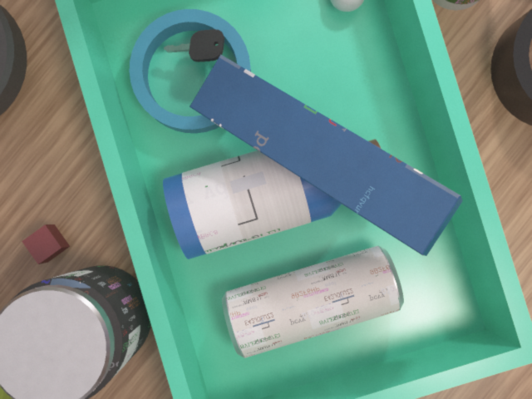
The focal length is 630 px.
The box seen at (x=327, y=155) has a depth from the camera of 0.41 metres.
The offset in depth of the bottle seen at (x=240, y=203) relative to the jar seen at (x=71, y=333) is 0.07 metres.
The Euclidean distance from the box seen at (x=327, y=155) to the bottle seen at (x=240, y=203) measures 0.08 metres.
